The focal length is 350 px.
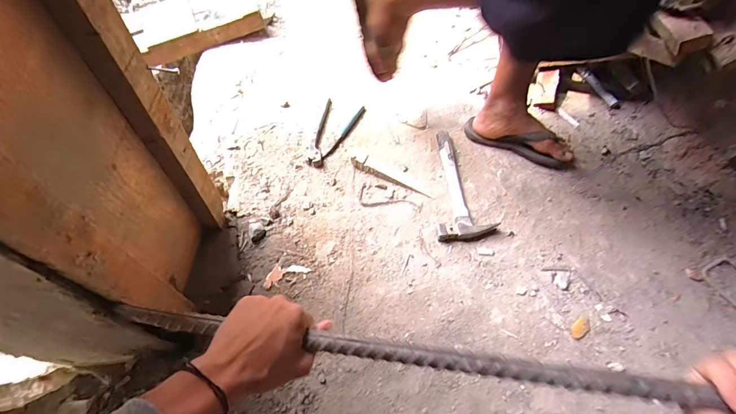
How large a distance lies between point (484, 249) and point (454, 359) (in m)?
0.412

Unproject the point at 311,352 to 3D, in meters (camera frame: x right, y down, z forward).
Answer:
(-0.060, 0.155, 0.371)

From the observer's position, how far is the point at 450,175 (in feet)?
2.609

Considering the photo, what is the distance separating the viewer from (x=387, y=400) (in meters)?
0.558

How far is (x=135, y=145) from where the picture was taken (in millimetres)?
475

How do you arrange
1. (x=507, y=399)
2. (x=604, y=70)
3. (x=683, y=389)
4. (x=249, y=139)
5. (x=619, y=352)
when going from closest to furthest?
1. (x=683, y=389)
2. (x=507, y=399)
3. (x=619, y=352)
4. (x=249, y=139)
5. (x=604, y=70)

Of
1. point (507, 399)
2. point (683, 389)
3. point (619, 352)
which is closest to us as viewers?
point (683, 389)

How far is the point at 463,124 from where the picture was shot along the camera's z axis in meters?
0.889

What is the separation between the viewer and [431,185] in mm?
797

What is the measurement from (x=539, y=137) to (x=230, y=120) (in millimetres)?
743

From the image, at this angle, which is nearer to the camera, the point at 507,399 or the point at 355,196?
the point at 507,399

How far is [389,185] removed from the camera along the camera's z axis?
788 millimetres

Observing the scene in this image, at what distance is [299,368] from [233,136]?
0.665 m

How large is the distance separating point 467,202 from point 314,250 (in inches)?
13.49

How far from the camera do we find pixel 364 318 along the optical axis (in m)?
0.622

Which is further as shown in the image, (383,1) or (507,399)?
(383,1)

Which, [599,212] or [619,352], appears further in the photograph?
[599,212]

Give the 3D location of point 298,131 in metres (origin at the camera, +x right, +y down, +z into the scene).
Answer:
(-0.175, -0.192, 0.882)

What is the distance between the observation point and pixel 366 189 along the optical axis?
77.7cm

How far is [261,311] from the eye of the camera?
1.183 feet

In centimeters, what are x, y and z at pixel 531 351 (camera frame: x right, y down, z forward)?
(28.5, 25.2, 60.7)

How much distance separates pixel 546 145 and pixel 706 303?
17.10 inches

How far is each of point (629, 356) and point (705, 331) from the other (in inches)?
7.07
